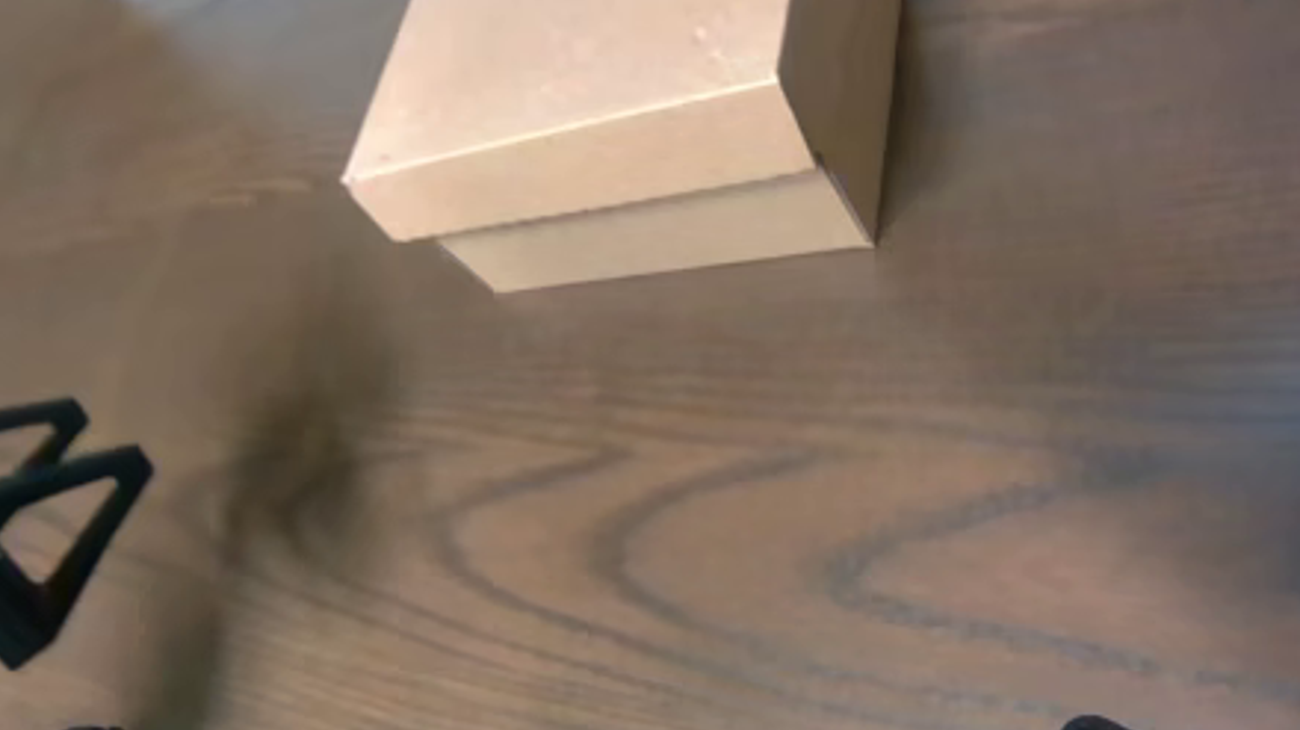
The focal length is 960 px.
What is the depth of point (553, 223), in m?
0.409
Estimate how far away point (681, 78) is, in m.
0.319
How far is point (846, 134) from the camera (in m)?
0.351
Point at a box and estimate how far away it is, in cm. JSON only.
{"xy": [630, 116], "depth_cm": 32.6}
